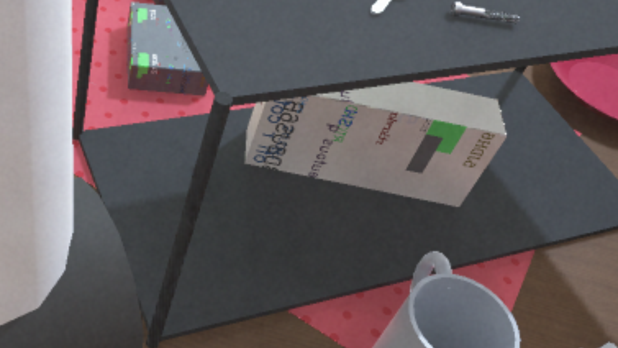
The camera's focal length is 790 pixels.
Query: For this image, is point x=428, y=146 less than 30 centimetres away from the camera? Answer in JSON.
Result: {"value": false}
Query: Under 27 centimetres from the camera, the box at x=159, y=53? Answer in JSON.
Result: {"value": false}
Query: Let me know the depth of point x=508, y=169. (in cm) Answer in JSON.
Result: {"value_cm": 72.6}
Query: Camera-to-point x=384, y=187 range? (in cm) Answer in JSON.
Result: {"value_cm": 65.8}
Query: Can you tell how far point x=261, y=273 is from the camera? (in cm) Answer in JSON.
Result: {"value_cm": 57.1}
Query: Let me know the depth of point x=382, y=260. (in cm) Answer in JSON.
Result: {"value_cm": 61.4}
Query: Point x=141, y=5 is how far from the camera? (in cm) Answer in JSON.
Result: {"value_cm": 70.1}
